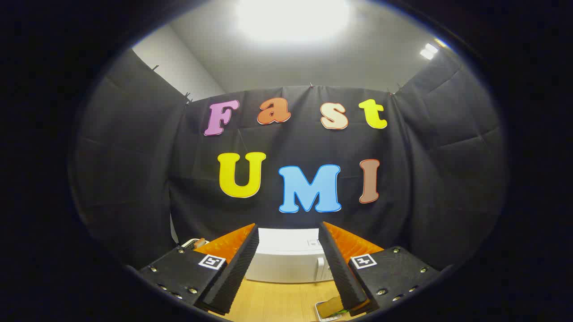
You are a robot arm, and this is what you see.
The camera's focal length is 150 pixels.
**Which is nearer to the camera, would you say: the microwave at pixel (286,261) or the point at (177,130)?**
the microwave at pixel (286,261)

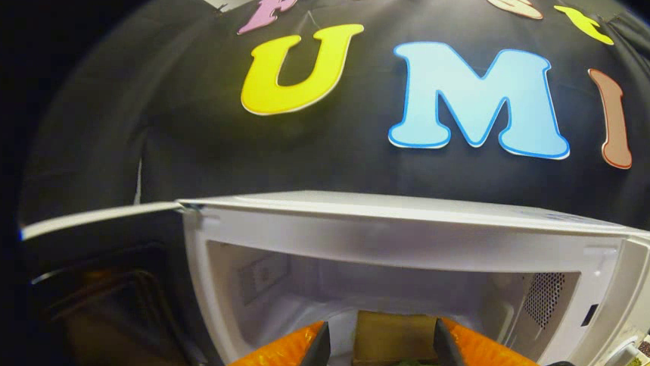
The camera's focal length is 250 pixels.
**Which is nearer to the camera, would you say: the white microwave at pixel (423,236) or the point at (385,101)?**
the white microwave at pixel (423,236)

